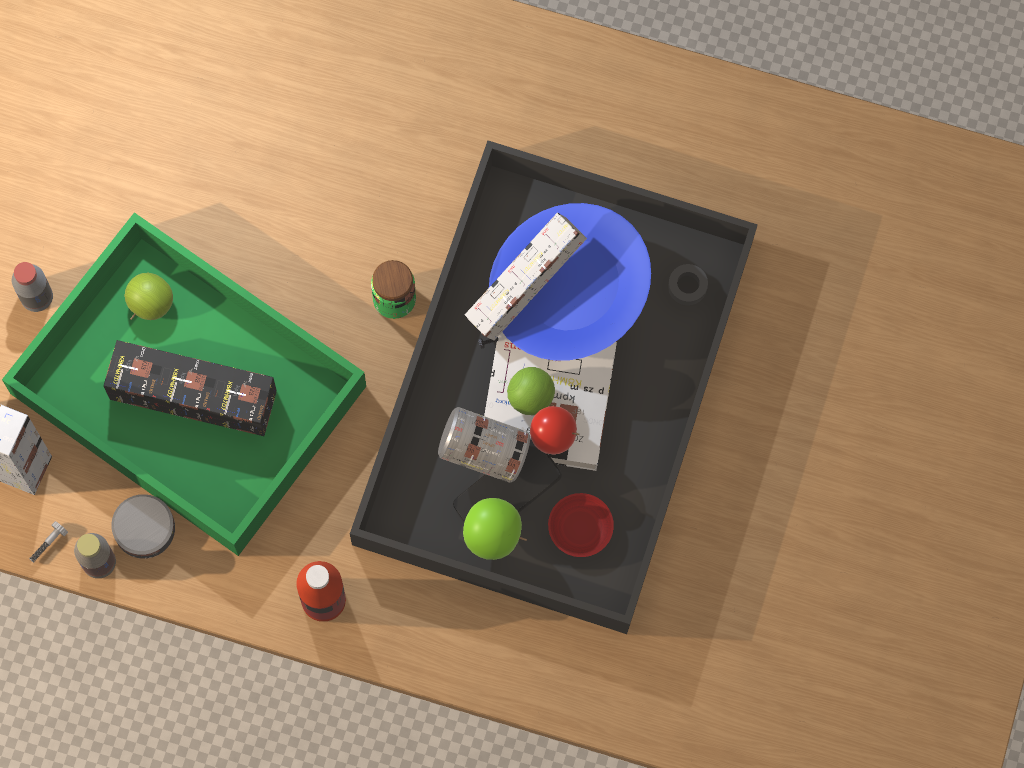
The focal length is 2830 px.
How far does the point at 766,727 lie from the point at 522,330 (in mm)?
644

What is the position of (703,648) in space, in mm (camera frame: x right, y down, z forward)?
(263, 364, 3885)

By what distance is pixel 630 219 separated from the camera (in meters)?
4.047

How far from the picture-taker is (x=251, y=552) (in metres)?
3.913

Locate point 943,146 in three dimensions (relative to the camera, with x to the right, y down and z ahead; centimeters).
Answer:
(62.4, -34.3, 408.7)

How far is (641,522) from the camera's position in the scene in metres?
3.928

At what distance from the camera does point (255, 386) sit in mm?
3898

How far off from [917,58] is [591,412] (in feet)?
4.704

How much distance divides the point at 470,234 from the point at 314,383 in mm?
311

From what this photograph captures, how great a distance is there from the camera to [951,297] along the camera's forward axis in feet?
13.206

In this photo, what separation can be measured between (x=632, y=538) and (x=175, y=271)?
752 mm

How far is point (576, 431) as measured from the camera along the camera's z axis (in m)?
3.879

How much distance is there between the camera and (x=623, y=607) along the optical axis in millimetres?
3896

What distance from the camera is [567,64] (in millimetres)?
4113
